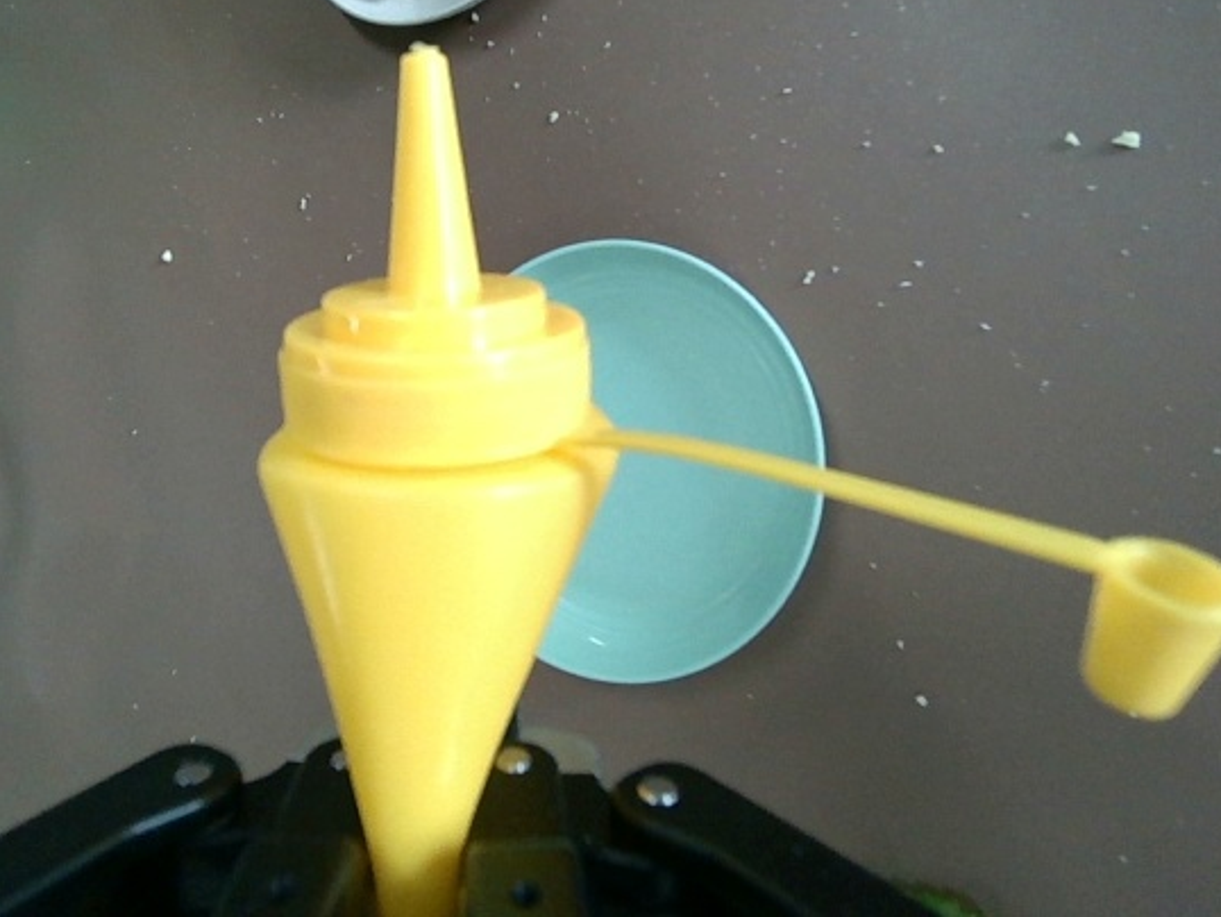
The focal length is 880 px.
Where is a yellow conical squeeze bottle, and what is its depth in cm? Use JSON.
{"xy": [434, 502], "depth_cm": 9.3}
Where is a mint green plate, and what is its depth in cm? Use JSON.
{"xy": [695, 552], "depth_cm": 39.4}
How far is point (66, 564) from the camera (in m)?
0.640
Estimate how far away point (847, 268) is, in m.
0.368
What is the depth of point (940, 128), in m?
0.351
